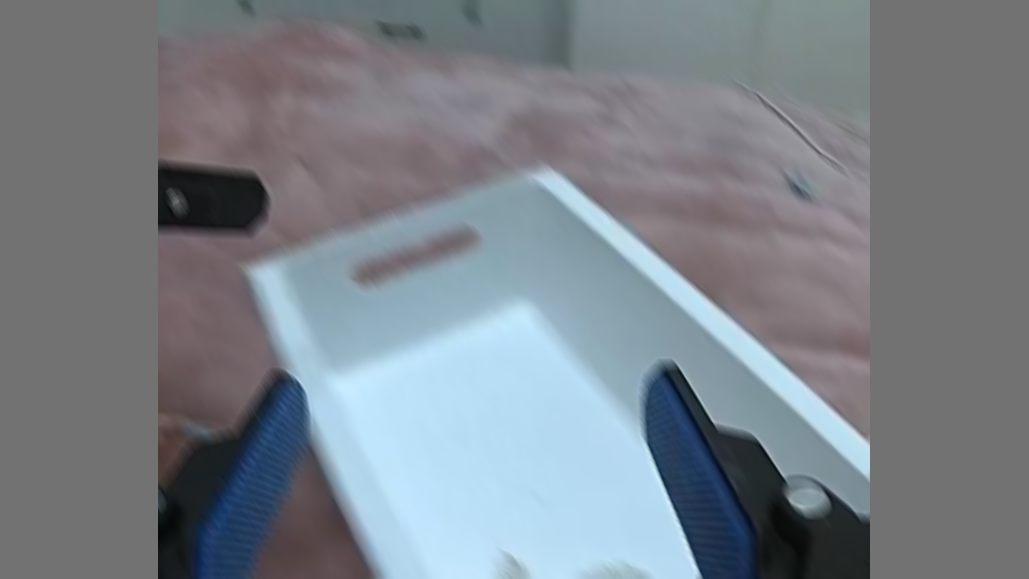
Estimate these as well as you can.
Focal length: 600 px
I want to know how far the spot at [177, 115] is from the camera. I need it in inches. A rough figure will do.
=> 20 in
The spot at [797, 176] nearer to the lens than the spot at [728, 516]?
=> no
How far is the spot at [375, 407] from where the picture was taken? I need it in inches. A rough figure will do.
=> 14 in
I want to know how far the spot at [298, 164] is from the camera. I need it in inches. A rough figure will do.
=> 19 in
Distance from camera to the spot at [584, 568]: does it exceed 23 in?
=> no
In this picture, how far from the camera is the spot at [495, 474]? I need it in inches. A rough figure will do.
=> 12 in
